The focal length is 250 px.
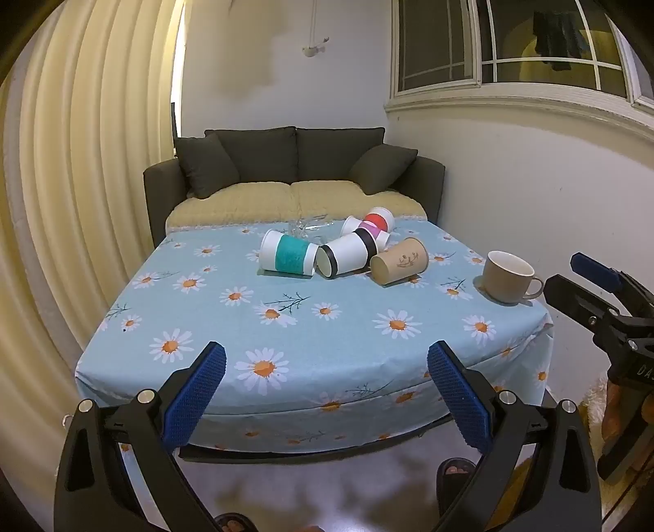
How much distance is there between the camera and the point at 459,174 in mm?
920

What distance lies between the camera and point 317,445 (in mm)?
351

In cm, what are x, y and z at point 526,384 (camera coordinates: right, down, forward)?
(41.4, 23.1, 37.0)

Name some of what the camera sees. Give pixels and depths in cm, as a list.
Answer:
- daisy tablecloth (245,319): 32.7 cm
- beige mug (509,276): 34.1 cm

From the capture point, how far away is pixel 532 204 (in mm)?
588

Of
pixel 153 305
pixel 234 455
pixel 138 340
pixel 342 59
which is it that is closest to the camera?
pixel 138 340

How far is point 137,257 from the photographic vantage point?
974 millimetres

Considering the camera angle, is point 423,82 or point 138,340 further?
point 423,82

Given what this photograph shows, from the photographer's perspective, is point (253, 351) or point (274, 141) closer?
point (253, 351)

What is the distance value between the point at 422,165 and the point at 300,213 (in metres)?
0.618

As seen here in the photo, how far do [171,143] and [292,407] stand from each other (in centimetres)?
179.0

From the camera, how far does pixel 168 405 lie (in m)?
0.061

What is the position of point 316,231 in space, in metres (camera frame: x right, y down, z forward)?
(-0.023, -0.082, 0.487)

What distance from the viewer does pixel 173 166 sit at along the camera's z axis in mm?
861

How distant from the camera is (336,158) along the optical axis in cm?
133.7

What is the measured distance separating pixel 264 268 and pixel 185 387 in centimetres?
36.1

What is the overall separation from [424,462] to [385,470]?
0.339 feet

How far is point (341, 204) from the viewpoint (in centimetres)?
100.7
